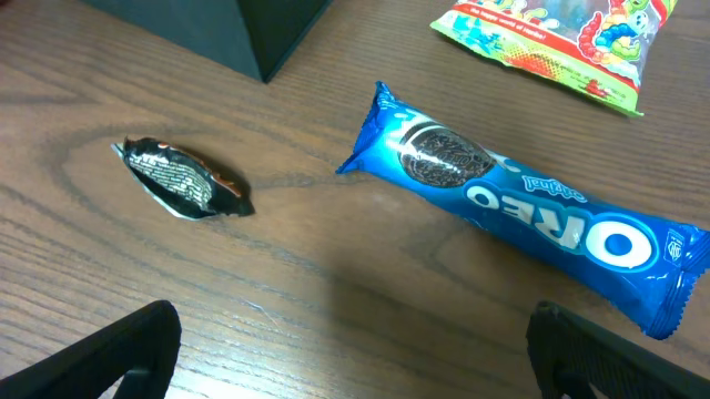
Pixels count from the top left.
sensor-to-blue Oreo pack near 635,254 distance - 16.2 cm.
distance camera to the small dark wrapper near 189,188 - 19.0 cm.
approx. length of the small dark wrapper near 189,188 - 8.1 cm.
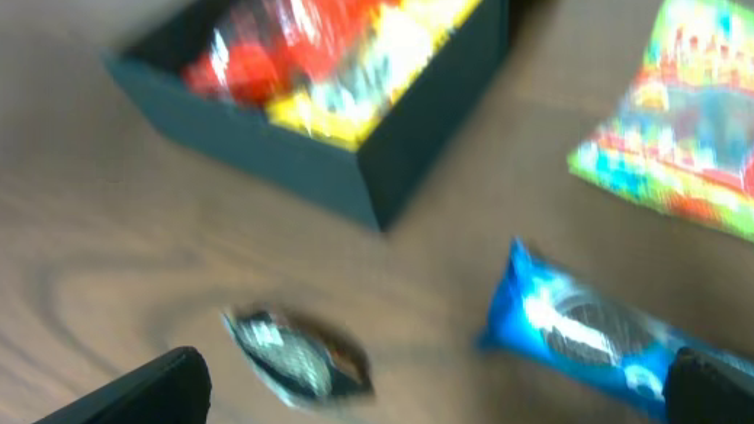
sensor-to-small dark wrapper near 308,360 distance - 22.1 cm.
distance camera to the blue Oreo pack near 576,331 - 20.1 cm.
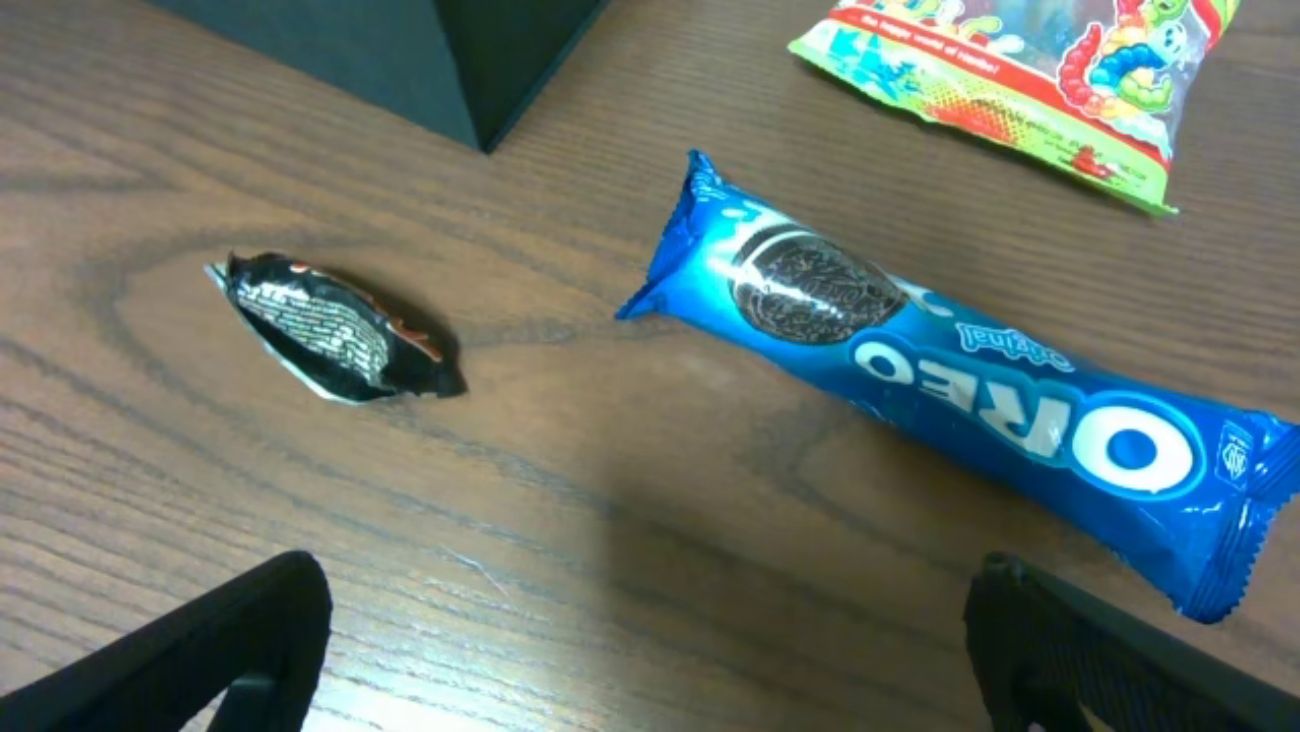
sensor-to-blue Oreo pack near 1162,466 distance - 16.2 cm.
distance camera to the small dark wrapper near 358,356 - 18.9 cm.
